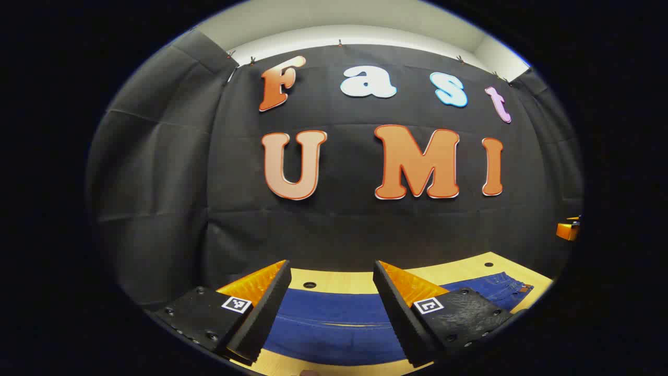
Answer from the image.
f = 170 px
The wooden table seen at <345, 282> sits 60 cm from the camera.
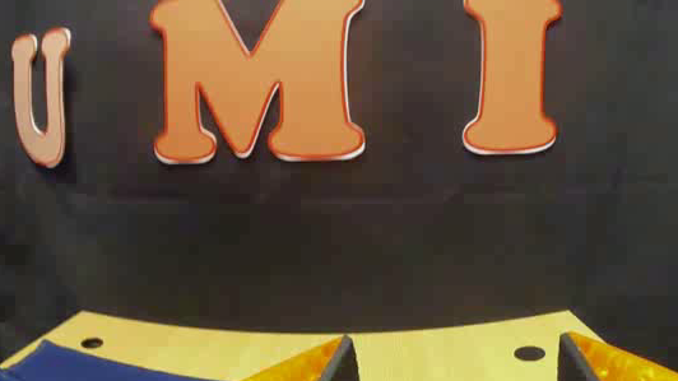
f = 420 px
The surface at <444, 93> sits 55 cm from the camera.
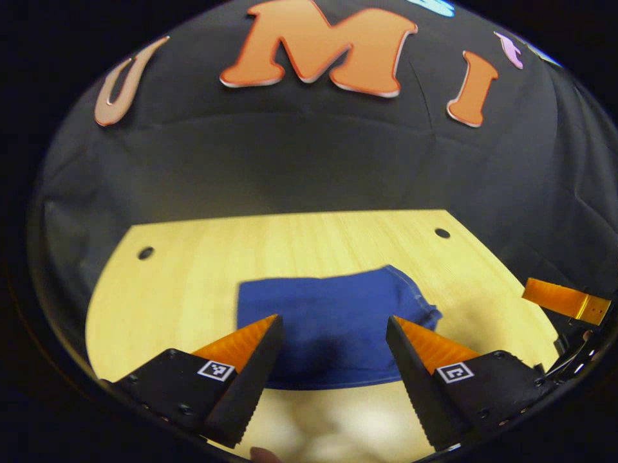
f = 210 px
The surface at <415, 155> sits 43 cm from the camera.
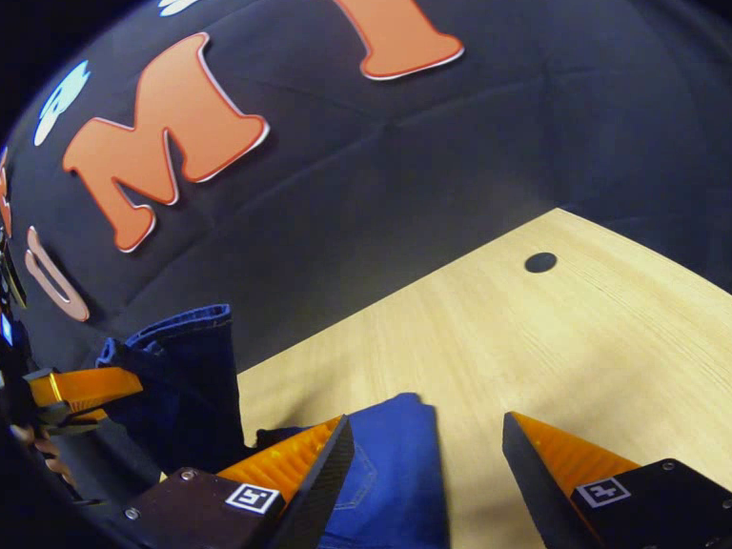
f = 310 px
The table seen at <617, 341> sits 24 cm from the camera.
